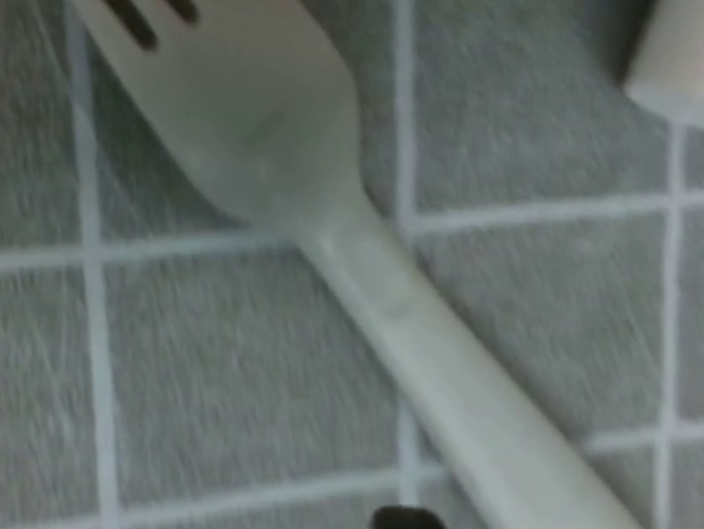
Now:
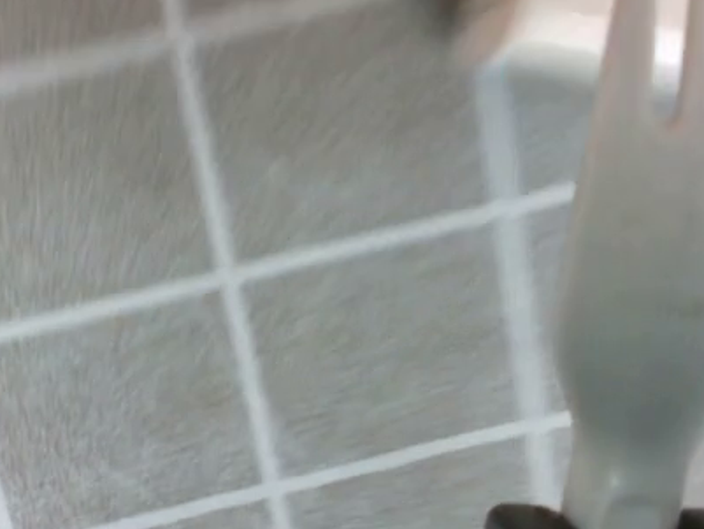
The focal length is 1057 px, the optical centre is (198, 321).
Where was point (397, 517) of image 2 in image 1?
[241, 317]
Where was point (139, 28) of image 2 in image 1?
out of view
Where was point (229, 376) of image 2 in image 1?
[59, 90]
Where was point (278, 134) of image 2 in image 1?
out of view
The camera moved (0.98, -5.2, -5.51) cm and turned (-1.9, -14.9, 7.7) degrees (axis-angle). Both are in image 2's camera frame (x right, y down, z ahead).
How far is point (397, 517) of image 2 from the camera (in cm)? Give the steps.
Match in image 1: (241, 317)
Lens distortion: small
Corrected for the turn = (241, 317) rotated by (1.9, 14.9, -7.7) degrees = (522, 256)
Disparity in y = 256 - 517 = -261 px
Pixels from centre = 256 - 321 = -65 px
Depth = (focal length * move down - pixels from centre * move ahead) / disparity = (1057 * (-5.2) - (-65) * (-5.51)) / (-261) = (-5496.4 - 358.15) / (-261) = -5854.55 / (-261) = 22.4 cm
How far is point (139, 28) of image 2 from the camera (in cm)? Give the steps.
Match in image 1: out of view, so can't triangulate
Depth by eye ≈ 20.2 cm
